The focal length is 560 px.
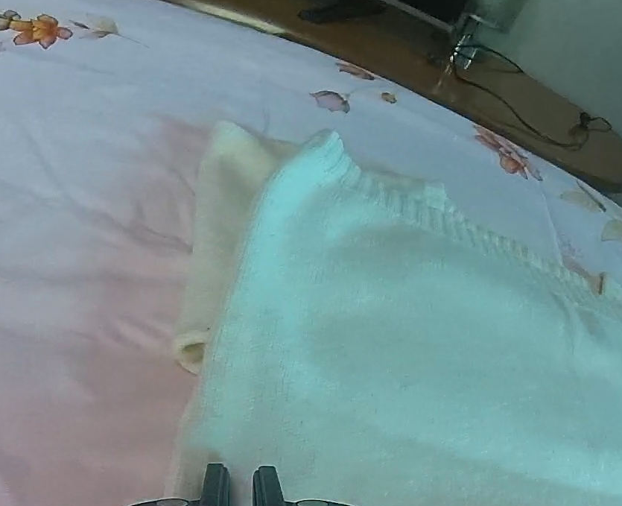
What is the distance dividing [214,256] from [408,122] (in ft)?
0.849

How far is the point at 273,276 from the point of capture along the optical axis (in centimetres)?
22.3

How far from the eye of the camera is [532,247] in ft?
1.231

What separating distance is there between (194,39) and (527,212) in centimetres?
28.8

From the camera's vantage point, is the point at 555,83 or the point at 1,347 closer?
the point at 1,347

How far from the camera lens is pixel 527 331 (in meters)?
0.278

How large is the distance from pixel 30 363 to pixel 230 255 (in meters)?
0.096

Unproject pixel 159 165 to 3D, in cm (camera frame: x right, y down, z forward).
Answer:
(-7.7, -4.7, 27.8)

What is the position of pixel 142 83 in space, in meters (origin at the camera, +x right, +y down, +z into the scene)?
(-0.103, -0.110, 0.333)

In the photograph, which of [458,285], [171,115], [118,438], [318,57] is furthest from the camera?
[318,57]

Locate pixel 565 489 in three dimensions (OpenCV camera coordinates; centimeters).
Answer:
(11.9, 10.0, 21.7)

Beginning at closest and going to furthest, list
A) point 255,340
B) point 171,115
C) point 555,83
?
1. point 255,340
2. point 171,115
3. point 555,83

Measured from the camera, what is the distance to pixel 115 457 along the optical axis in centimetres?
16.0

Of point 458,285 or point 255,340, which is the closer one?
point 255,340

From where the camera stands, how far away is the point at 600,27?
3.368ft

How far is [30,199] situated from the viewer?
0.227 metres

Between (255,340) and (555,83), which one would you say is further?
(555,83)

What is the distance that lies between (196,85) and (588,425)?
311 millimetres

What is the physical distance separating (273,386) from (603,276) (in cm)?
30.5

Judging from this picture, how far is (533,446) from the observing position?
0.226 meters

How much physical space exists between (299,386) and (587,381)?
18.2 centimetres

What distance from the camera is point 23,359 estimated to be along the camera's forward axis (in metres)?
0.171

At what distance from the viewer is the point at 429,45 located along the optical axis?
0.940 m
